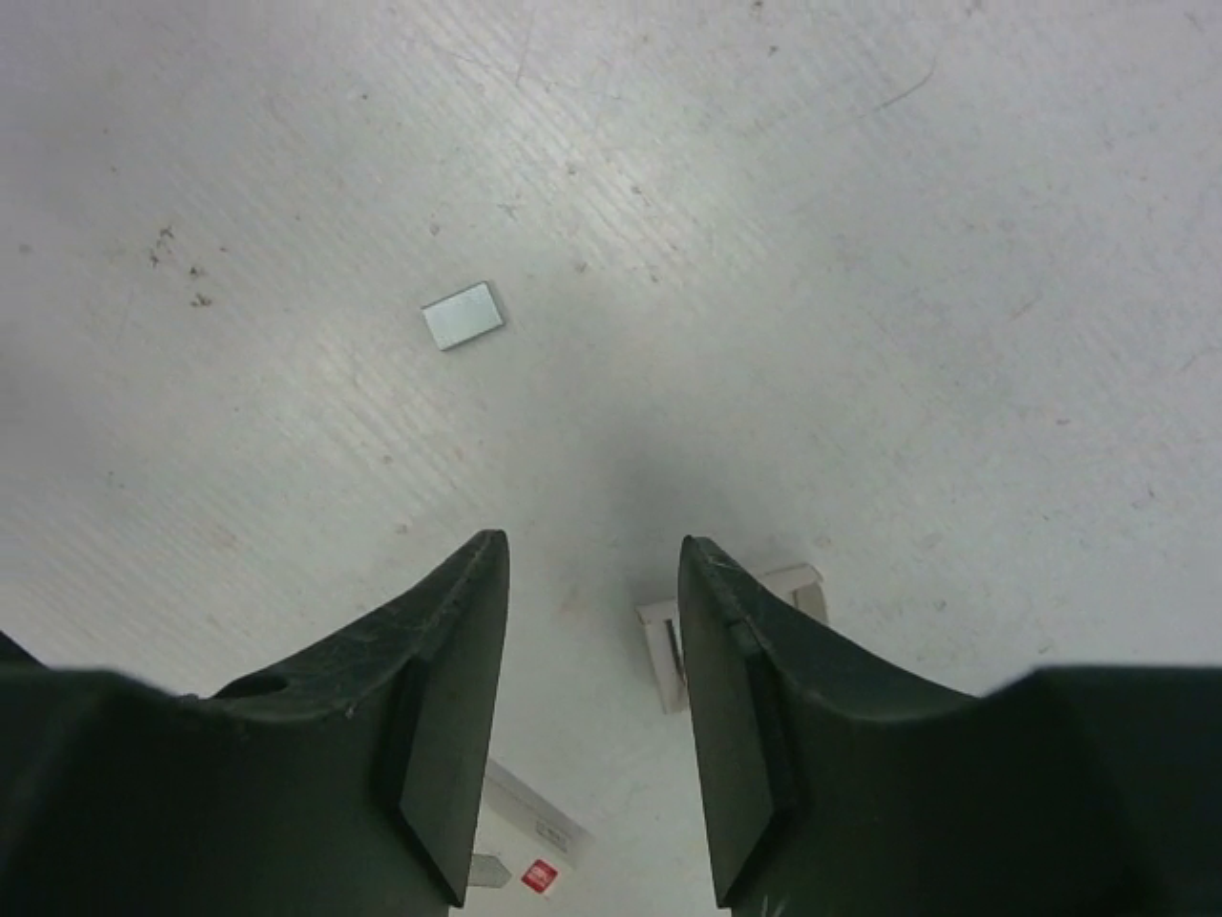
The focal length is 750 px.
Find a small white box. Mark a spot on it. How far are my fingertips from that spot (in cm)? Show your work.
Where the fingertips would meet: at (592, 550), depth ≈ 14.9 cm
Small white box: at (468, 314), depth ≈ 19.9 cm
Forward = object depth − fingertip depth = 19.9 − 14.9 = 5.0 cm
Right of the fingertips ≈ -3.4 cm
Down from the fingertips ≈ -5.6 cm
Distance = √(forward² + right² + down²) = √(5.0² + (-3.4)² + (-5.6)²) = 8.2 cm
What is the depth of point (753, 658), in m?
0.084
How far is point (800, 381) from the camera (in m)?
0.211
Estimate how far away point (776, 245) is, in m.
0.203
